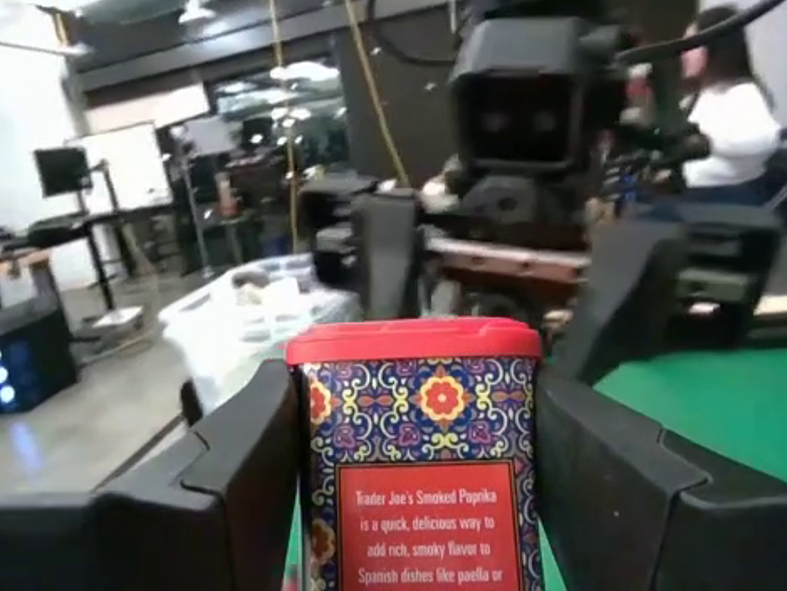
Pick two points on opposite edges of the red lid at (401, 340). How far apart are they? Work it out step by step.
Physical span ~ 4.3 cm
Edge pixels: (287, 344), (537, 336)
Span in the image = sqrt((537 - 287)**2 + (344 - 336)**2) = 250 px
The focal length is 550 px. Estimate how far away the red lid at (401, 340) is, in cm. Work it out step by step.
Depth = focal length * physical span / span in the image = 550 * 4.3 / 250 = 9.5 cm
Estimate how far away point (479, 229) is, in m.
0.23
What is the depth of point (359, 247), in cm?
22.3
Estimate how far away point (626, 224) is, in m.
0.19
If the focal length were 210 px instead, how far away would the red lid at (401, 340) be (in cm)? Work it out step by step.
Depth = focal length * physical span / span in the image = 210 * 4.3 / 250 = 3.6 cm
